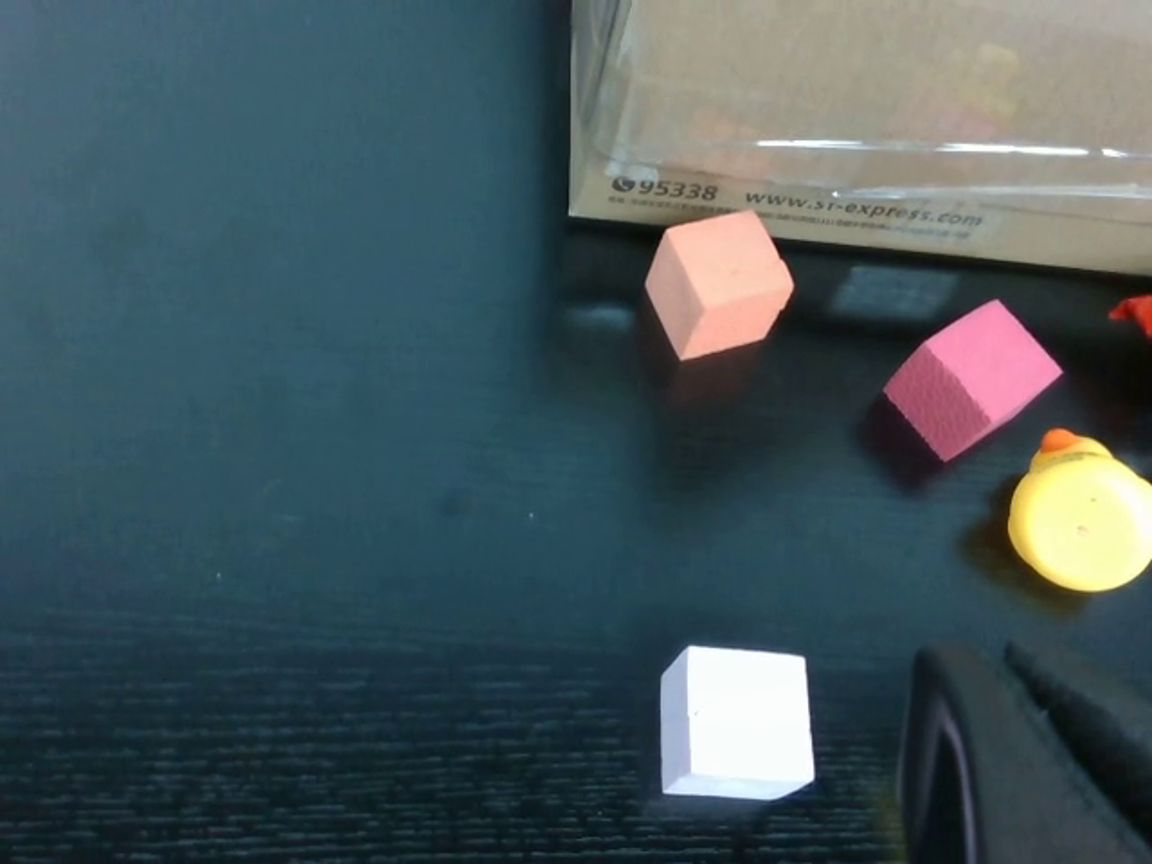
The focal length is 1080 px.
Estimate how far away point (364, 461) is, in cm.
36.1
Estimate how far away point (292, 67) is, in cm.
43.7
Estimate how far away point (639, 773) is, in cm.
32.7
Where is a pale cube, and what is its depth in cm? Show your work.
Location: (735, 720)
Edge pixels: (659, 722), (810, 722)
Apparent size = 810 - 659 = 151 px
Physical size ≈ 4.5 cm
Distance from the camera = focal length * physical size / apparent size = 1080 * 4.5 / 151 = 32.2 cm
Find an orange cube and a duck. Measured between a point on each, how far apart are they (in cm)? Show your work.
Orange cube: pixel (717, 283), depth ≈ 37.5 cm
Duck: pixel (1080, 519), depth ≈ 35.9 cm
Offset in the image plane ≈ 14.2 cm
Depth offset = 37.5 - 35.9 = 1.6 cm
Straight-line distance = sqrt(offset in the image plane^2 + depth offset^2) = sqrt(14.2^2 + 1.6^2) = 14.3 cm
